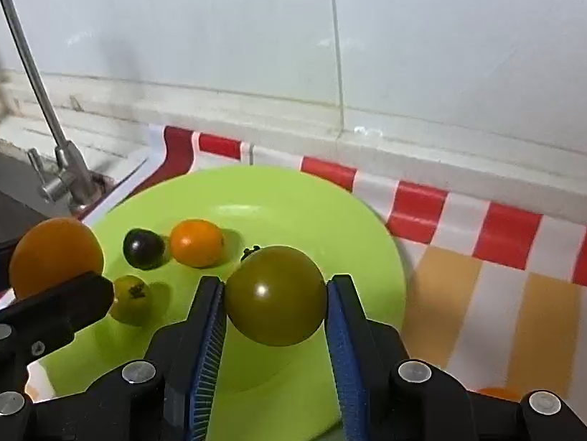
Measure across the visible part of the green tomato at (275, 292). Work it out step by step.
Actual size ≈ 2.8 cm
Edge pixels: (275, 245), (275, 345)
Size in pixels = 345 − 245 = 100 px
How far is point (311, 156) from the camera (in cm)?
32.2
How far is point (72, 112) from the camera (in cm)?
46.1
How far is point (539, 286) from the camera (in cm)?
22.9
